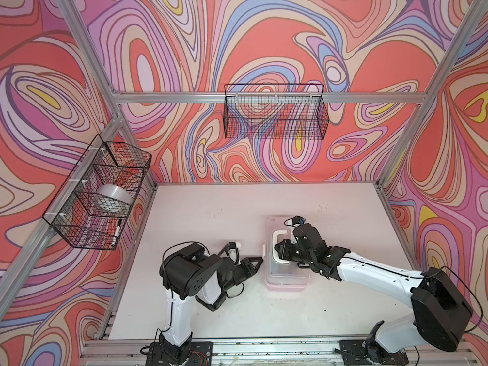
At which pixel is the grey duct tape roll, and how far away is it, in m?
(118, 193), 0.751 m
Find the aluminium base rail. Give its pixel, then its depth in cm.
(247, 363), 73.6 cm
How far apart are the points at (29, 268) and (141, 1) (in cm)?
80.6
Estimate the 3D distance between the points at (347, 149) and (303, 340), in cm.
84.5
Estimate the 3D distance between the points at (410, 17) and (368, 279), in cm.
83.1
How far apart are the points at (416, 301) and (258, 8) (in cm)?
89.6
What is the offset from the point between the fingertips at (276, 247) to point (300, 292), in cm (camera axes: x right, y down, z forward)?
8.9, 16.6, 1.1
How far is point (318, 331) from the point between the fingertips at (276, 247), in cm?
30.7
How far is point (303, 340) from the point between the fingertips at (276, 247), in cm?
31.0
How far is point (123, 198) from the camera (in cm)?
74.9
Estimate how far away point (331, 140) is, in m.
1.11
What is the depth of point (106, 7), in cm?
72.5
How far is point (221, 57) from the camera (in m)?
0.85
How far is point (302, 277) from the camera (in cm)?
80.0
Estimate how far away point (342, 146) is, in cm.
113.1
